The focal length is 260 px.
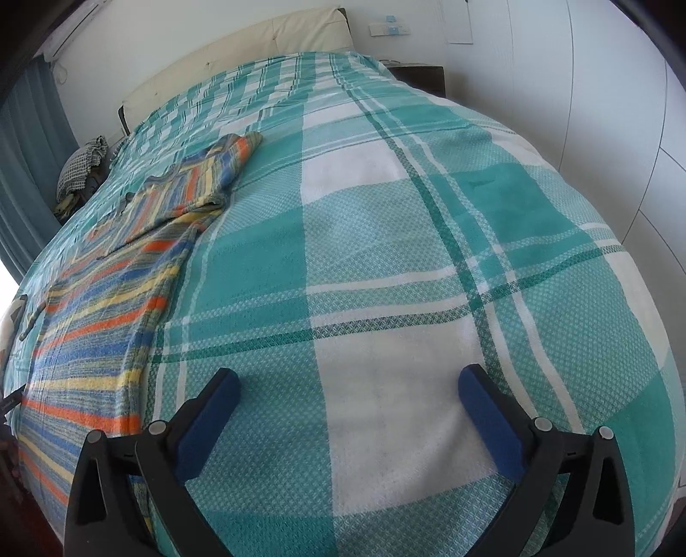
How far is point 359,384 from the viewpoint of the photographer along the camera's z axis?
9.5 centimetres

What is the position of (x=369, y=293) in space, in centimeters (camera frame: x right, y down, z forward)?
(1.0, 0.0, 11.7)

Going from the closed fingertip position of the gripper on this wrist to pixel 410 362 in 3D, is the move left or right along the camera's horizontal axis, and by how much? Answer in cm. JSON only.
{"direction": "right", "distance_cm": 2.3}

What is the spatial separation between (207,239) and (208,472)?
0.16 meters

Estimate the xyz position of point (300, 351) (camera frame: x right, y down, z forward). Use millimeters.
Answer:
(-19, 24, 108)

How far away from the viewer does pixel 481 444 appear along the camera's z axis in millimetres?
72

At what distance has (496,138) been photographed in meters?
0.18

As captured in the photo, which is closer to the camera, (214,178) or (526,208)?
(526,208)

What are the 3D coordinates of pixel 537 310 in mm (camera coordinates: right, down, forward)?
(83, 8, 94)

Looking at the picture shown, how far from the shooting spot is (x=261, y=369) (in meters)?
0.11

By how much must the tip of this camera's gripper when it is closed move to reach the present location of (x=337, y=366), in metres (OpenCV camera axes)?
(-0.005, -0.008, -0.028)

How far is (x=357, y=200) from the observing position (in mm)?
157

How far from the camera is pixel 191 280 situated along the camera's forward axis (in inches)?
5.99

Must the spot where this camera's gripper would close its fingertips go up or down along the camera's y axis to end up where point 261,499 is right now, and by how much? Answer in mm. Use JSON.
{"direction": "down", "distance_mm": 40}

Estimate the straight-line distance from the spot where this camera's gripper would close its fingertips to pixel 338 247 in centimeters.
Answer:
6.1

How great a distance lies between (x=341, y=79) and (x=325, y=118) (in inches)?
23.06

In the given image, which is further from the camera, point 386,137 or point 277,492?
point 386,137

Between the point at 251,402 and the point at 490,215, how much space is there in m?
0.15

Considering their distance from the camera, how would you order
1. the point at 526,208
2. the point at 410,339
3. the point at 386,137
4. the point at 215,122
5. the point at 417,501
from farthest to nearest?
the point at 215,122, the point at 386,137, the point at 526,208, the point at 410,339, the point at 417,501

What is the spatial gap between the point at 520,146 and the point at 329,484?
27.6 cm

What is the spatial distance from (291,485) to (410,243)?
120 mm

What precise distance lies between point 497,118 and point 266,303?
1.41m

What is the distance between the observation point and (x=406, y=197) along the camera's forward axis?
14.9 centimetres

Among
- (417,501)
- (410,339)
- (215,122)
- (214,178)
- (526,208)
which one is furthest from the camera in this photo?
(215,122)

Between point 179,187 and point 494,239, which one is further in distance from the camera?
point 179,187

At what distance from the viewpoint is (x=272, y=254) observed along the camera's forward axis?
0.482 feet

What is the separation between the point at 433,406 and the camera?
84 mm
